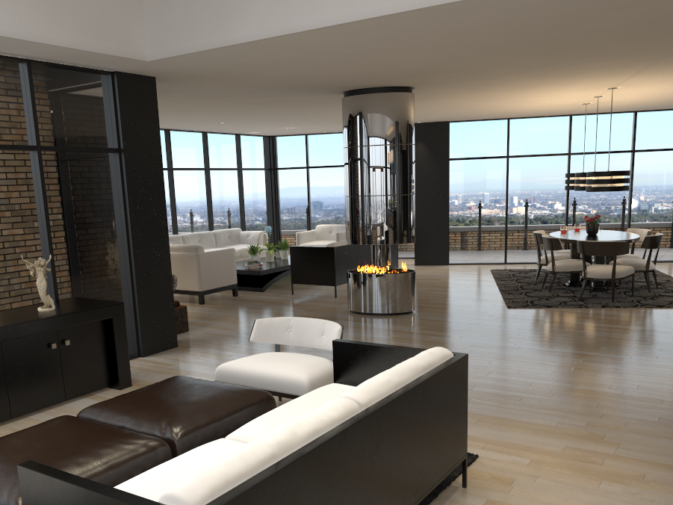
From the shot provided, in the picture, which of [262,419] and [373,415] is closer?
[373,415]

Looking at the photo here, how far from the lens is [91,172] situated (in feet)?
20.1

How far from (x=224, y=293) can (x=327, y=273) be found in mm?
1820

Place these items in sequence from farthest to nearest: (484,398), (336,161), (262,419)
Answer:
(336,161) > (484,398) > (262,419)

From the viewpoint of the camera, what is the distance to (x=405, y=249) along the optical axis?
1452 cm

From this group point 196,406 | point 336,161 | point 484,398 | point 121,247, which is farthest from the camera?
point 336,161

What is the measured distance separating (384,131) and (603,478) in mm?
5293

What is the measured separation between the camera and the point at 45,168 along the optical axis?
5.73 m

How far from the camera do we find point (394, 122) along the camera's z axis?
8.03 m

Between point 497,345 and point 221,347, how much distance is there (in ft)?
9.29

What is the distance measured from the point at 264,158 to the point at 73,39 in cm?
946

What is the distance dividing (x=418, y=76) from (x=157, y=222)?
317 centimetres

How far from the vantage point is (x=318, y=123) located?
12.3m

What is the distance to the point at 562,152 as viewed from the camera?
1263 centimetres

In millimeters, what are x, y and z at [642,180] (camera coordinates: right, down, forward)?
(5602, -1298, 12429)

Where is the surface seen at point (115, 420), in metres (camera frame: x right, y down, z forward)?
(-1.19, 0.90, 3.45)

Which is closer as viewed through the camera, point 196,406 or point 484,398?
point 196,406

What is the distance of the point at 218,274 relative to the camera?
32.1 ft

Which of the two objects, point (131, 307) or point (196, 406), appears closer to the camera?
point (196, 406)

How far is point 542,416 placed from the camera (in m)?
4.54

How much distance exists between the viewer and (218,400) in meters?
3.63

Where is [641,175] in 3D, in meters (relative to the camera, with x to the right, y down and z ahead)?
(5.57, -1.38, 12.43)

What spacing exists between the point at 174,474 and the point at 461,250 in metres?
11.1
